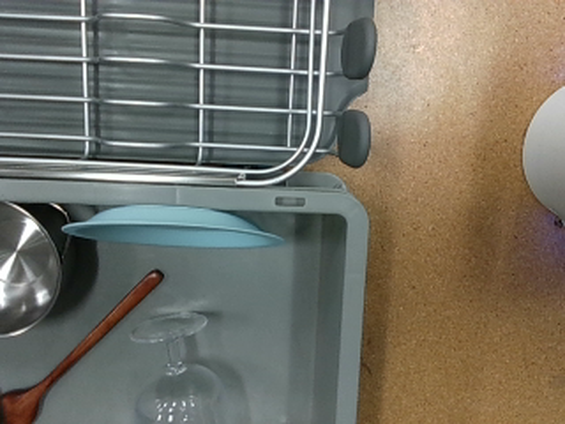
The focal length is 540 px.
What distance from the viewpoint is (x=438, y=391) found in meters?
0.585

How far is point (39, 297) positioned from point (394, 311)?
1.133ft

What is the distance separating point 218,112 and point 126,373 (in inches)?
10.49

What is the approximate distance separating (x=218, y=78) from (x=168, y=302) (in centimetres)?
21.2

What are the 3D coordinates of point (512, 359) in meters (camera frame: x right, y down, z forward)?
(0.236, 0.159, 0.581)

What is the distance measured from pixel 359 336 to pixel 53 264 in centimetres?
28.8

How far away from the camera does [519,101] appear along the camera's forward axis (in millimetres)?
525

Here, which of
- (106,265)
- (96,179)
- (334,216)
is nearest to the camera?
(96,179)

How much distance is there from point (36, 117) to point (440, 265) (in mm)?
402

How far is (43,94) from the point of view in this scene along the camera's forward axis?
44.2 centimetres

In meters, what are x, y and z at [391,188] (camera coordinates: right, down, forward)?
(0.099, -0.023, 0.538)

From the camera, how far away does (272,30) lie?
43.9 centimetres

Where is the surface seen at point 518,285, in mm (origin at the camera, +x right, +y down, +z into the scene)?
(235, 77, 565)

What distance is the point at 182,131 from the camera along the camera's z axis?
17.90 inches

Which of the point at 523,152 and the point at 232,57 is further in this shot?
the point at 523,152

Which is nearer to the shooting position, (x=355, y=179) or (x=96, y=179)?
(x=96, y=179)

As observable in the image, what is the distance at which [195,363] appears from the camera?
52.1 cm

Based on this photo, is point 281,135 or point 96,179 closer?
point 96,179

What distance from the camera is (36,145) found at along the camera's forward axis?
1.461 feet

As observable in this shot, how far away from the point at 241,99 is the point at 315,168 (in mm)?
114

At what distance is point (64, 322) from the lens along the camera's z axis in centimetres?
50.8

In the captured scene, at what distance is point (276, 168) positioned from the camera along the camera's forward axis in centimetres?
40.3

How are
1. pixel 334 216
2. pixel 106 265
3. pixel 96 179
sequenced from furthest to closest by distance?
pixel 106 265 > pixel 334 216 > pixel 96 179
